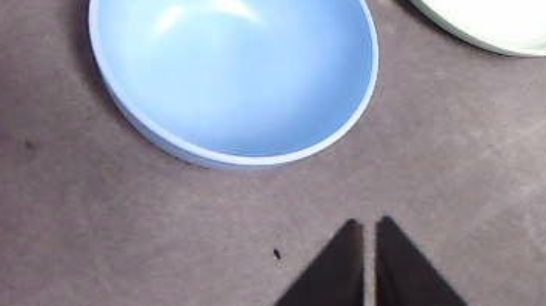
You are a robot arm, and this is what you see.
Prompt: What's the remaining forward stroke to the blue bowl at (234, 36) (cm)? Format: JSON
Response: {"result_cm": 25.5}

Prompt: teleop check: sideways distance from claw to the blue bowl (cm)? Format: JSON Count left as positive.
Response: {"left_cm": 7.5}

